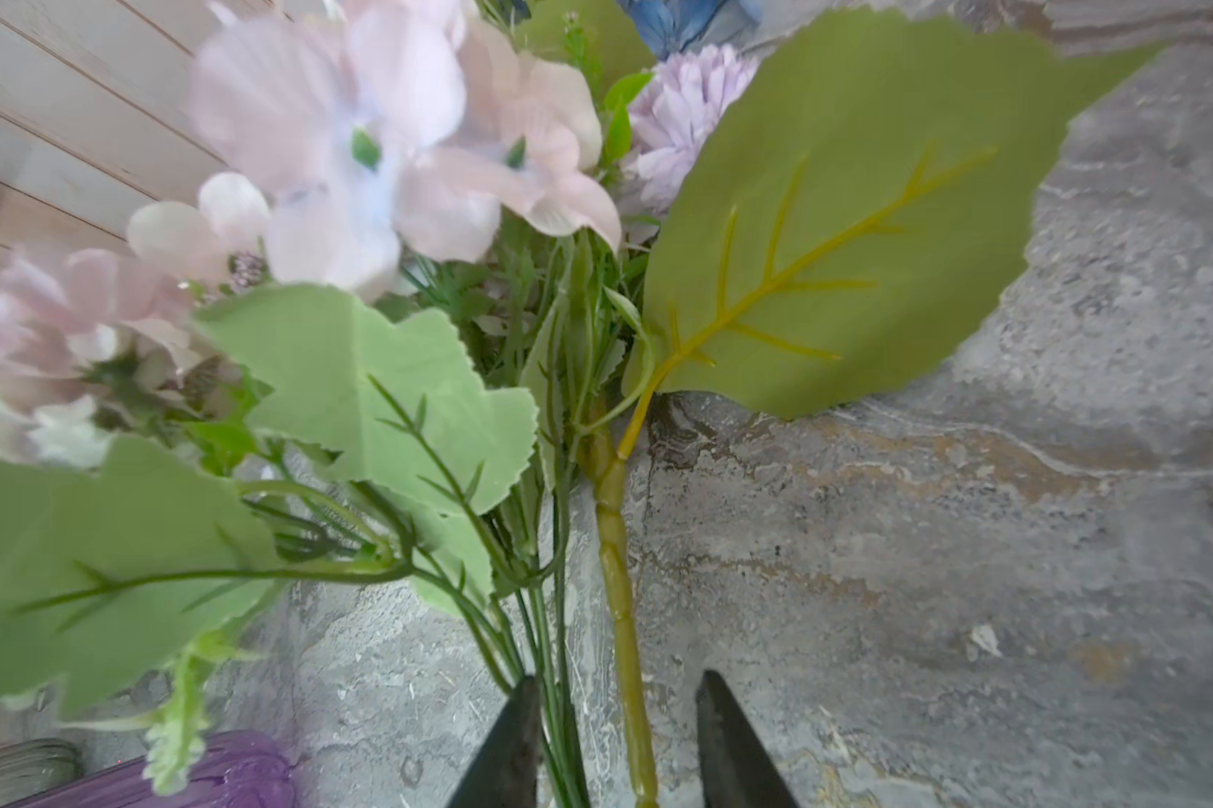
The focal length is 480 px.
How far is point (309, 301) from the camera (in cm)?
7.5
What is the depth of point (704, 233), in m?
0.124
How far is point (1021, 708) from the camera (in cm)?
11.1
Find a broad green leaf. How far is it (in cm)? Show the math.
Position in the image: (146, 517)
Edges: (116, 440), (118, 690)
Size in the image = sqrt((118 - 116)^2 + (690 - 440)^2) = 250 px
Actual size ≈ 4.0 cm
Distance = focal length * actual size / size in the image = 480 * 4.0 / 250 = 7.7 cm
